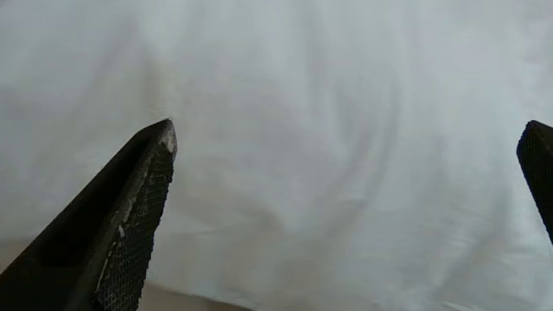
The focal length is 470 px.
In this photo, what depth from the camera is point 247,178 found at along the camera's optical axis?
1.239ft

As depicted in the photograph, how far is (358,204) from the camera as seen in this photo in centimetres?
44.3

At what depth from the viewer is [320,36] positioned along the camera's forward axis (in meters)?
0.349

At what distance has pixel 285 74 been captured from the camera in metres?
0.372

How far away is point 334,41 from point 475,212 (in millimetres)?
236

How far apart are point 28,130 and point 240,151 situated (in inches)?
6.44

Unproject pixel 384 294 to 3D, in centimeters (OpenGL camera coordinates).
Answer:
(11.4, -14.7, -48.4)

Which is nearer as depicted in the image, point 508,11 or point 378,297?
point 508,11

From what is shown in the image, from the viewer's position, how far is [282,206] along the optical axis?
395mm

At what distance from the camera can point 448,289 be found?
48.5cm

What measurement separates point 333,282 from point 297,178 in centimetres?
13.5

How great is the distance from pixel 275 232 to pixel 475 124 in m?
0.205

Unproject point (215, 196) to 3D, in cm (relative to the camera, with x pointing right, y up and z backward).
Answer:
(-4.5, -3.1, -35.1)

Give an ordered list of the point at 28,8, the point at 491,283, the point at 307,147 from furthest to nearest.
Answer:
the point at 491,283 → the point at 307,147 → the point at 28,8

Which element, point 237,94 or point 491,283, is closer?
point 237,94

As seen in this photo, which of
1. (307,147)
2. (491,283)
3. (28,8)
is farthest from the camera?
(491,283)

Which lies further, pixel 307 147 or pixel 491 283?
pixel 491 283

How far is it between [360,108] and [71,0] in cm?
23.3

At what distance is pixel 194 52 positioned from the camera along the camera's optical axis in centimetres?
36.0

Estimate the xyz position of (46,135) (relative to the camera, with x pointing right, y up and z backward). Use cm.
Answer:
(-17.8, 1.6, -37.4)

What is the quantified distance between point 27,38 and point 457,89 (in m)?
0.340

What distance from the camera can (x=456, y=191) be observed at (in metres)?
0.441

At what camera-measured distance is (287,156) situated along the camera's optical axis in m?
0.404
